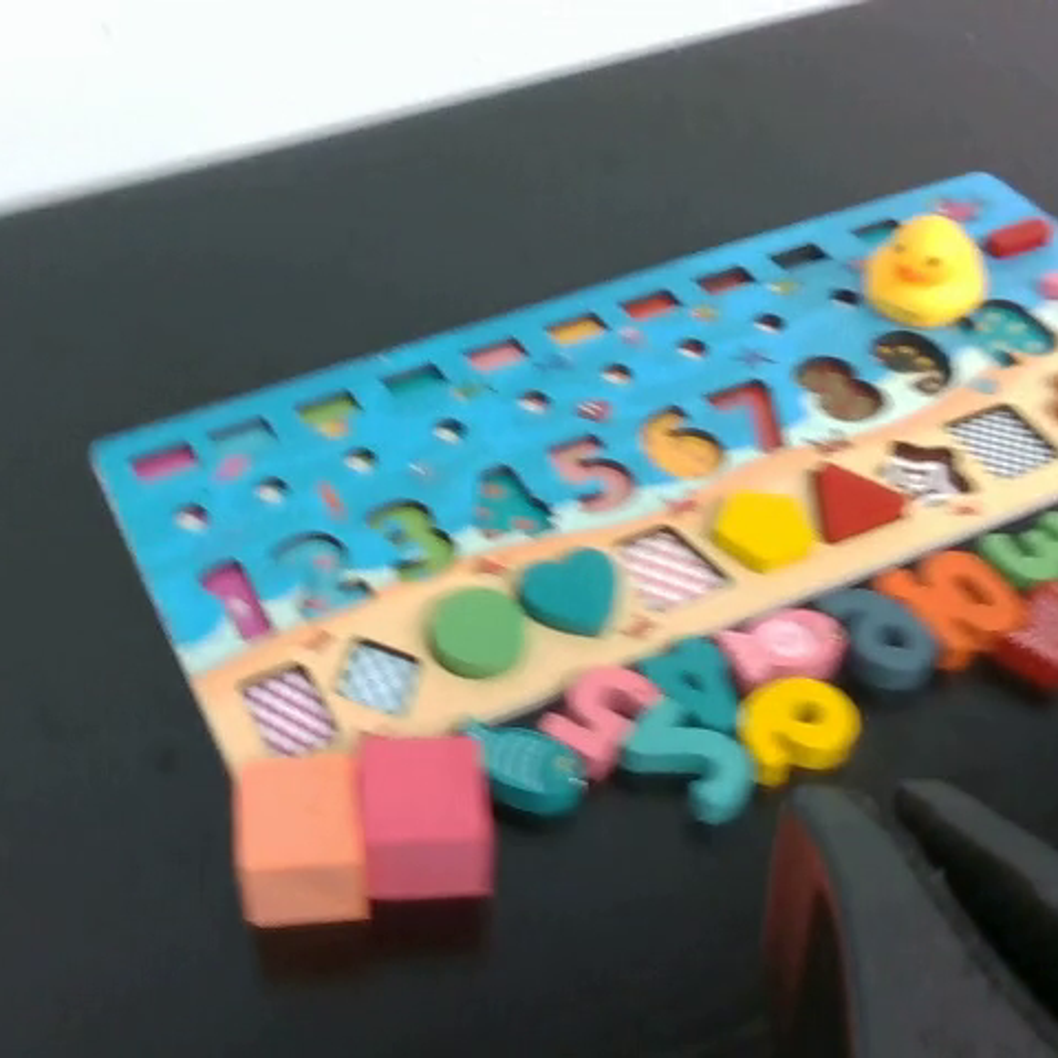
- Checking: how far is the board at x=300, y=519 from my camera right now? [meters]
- 0.487 meters
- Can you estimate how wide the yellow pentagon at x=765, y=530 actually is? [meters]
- 0.037 meters
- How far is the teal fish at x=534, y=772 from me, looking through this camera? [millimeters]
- 408 millimeters
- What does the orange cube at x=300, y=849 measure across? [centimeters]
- 3.5 centimeters
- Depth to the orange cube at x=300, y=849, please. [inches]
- 14.5 inches
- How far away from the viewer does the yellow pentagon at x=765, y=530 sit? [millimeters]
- 478 millimeters
